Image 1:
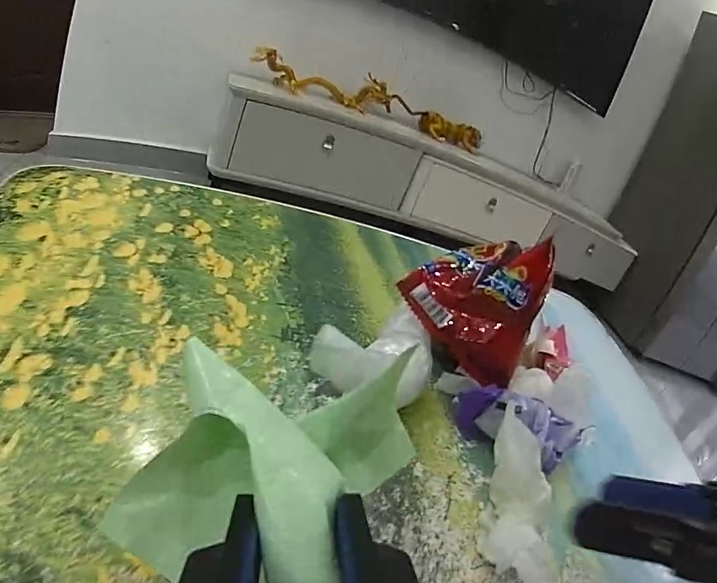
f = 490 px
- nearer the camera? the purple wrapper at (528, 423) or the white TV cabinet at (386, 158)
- Comparing the purple wrapper at (528, 423) with the white TV cabinet at (386, 158), the nearer to the camera is the purple wrapper.
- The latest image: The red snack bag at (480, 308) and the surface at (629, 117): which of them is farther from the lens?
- Comparing the surface at (629, 117) and the red snack bag at (480, 308), the more distant object is the surface at (629, 117).
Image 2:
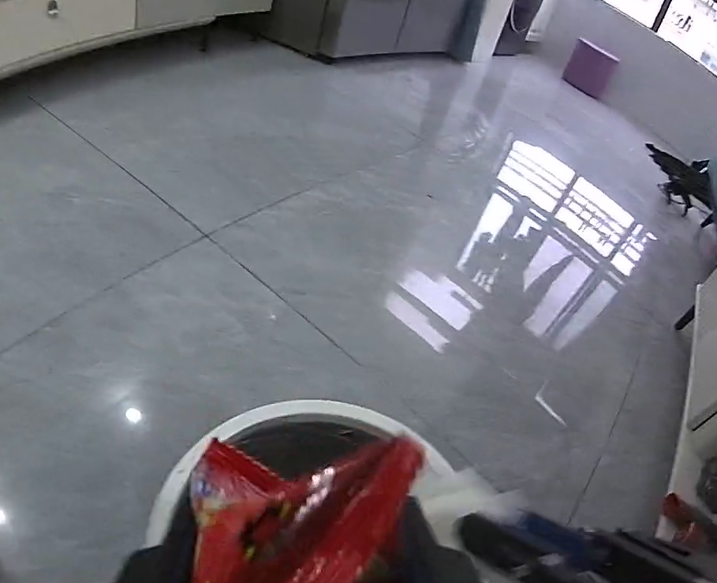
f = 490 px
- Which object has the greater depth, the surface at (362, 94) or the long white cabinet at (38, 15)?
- Measured from the camera, the farther of the surface at (362, 94) and the long white cabinet at (38, 15) is the surface at (362, 94).
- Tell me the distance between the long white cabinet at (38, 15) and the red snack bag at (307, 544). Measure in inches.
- The direct distance between the long white cabinet at (38, 15) and the red snack bag at (307, 544) works out to 59.2 inches.
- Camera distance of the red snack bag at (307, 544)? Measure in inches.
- From the viewpoint of this photo, the red snack bag at (307, 544) is 3.5 inches away.
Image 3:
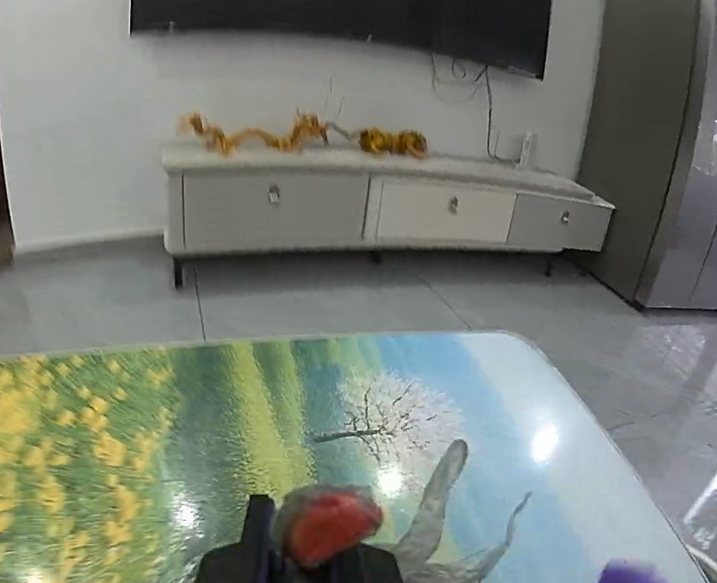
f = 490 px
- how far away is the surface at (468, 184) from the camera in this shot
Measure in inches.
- The camera is separated from the surface at (468, 184) by 66.6 inches.
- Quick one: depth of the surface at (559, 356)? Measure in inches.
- Along the camera's viewing axis, the surface at (559, 356) is 56.3 inches out.
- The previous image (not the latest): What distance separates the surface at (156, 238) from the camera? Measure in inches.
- In camera coordinates, the surface at (156, 238) has a depth of 32.8 inches.
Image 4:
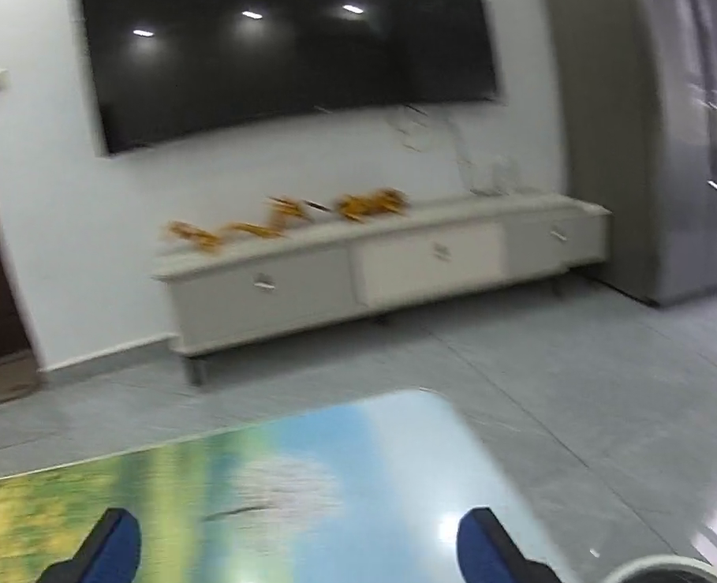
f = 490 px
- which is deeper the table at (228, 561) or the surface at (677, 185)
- Between the surface at (677, 185) and the table at (228, 561), the one that lies farther from the camera is the surface at (677, 185).
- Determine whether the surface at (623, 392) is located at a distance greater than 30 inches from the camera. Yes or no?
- yes
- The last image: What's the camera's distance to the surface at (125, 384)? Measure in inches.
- From the lens, the surface at (125, 384) is about 64.1 inches away.
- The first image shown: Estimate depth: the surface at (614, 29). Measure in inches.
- The surface at (614, 29) is at a depth of 63.3 inches.
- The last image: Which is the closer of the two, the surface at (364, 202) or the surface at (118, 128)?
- The nearer to the camera, of the surface at (364, 202) and the surface at (118, 128), is the surface at (118, 128).
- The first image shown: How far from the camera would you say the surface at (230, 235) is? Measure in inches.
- The camera sees the surface at (230, 235) at a depth of 13.3 inches.
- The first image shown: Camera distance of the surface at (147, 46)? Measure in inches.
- The z-distance from the camera to the surface at (147, 46) is 55.1 inches.
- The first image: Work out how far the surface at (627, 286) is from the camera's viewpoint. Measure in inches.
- The z-distance from the camera to the surface at (627, 286) is 80.3 inches.
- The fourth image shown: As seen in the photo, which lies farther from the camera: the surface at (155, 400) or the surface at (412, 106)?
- In terms of distance to the camera, between the surface at (155, 400) and the surface at (412, 106) the larger belongs to the surface at (412, 106).
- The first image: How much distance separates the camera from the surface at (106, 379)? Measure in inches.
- The distance from the camera to the surface at (106, 379) is 7.4 inches.
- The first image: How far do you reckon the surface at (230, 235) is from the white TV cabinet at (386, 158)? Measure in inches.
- Straight-line distance, the surface at (230, 235) to the white TV cabinet at (386, 158): 50.1 inches.
